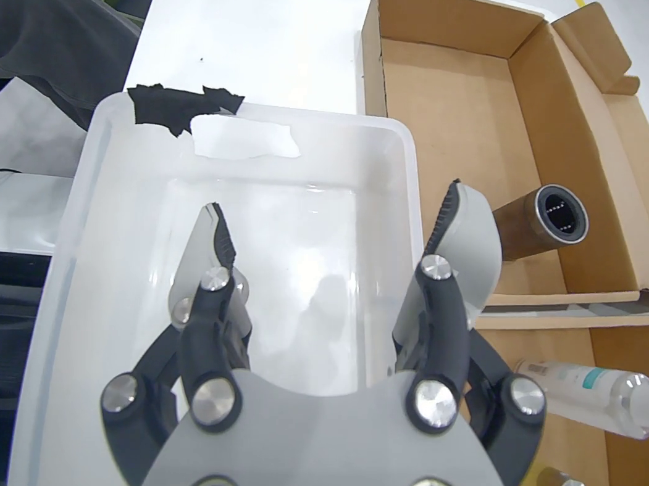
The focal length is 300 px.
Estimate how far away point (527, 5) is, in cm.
45.0
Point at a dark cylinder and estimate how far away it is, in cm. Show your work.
Location: (546, 219)
Opposite edges: (533, 191), (548, 249)
Span in pixels = √((548 - 533)² + (249 - 191)²) = 60 px
Real span ≈ 5.0 cm
Distance from the camera = focal length × real span / span in pixels = 300 × 5.0 / 60 = 25.0 cm
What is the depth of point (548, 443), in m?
0.236
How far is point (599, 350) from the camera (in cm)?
26.6
